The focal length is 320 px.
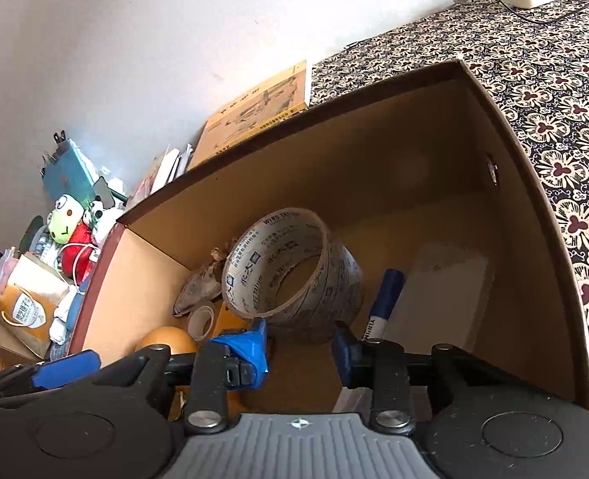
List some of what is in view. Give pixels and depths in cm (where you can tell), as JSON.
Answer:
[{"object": "blue-capped marker", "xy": [383, 303], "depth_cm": 18.4}, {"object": "big tape roll", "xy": [296, 268], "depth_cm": 26.2}, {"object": "box", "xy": [527, 169], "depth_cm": 8.4}, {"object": "patterned cloth", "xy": [578, 96]}]

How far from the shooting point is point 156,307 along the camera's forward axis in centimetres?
30.3

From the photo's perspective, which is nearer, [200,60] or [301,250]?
[301,250]

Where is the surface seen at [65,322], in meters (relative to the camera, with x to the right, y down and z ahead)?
(-0.530, 0.187, 0.581)

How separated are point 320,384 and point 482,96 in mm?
193

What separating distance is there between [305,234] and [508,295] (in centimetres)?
14.5

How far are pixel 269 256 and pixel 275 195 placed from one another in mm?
47

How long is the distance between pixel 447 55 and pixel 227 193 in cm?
33.0

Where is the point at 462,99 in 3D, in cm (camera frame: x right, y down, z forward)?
(9.2, -7.8, 14.6)

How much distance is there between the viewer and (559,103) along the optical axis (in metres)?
0.196

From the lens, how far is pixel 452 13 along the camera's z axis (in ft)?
1.264

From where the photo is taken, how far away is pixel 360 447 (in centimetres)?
4.8

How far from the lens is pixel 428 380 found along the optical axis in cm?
8.0

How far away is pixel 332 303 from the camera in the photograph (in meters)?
0.189

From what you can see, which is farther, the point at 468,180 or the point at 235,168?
the point at 235,168

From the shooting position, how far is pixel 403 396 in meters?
0.062

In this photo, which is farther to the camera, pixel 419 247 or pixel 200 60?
pixel 200 60

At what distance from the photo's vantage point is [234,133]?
0.509 metres
